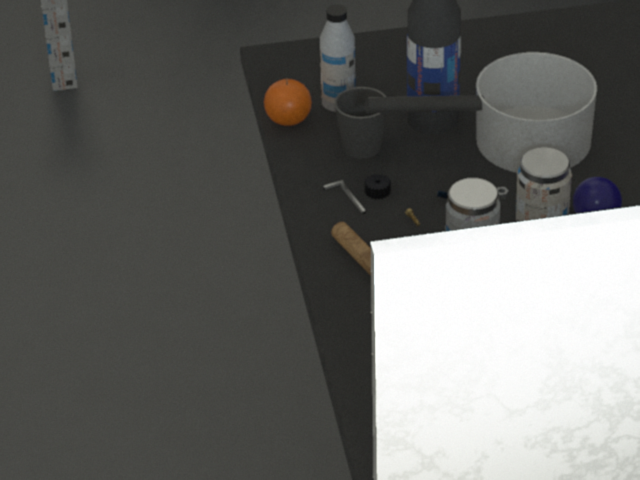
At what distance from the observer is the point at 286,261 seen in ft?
12.290

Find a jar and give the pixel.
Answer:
(543,185)

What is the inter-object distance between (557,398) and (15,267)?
181.9 centimetres

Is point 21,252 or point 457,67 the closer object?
point 457,67

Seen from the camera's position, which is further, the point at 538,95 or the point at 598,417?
the point at 538,95

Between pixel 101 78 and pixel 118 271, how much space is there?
2.070ft

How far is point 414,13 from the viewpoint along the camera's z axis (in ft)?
9.340

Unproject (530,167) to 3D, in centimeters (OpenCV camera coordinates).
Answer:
(28.2, -9.7, 271.9)

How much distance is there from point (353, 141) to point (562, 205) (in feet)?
1.086

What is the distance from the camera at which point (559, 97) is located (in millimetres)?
2973

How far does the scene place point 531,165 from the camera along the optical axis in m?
2.723

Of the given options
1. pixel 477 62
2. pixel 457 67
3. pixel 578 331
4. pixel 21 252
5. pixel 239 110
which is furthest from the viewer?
pixel 239 110

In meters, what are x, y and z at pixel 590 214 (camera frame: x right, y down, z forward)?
(0.267, -0.025, 2.001)

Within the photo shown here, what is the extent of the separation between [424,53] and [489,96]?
14.0 centimetres

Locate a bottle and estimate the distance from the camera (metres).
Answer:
(336, 56), 2.942 metres

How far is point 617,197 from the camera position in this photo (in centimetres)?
274.7

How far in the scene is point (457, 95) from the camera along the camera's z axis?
2.938 meters

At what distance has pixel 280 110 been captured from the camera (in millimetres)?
2941

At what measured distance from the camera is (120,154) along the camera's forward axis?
13.172ft
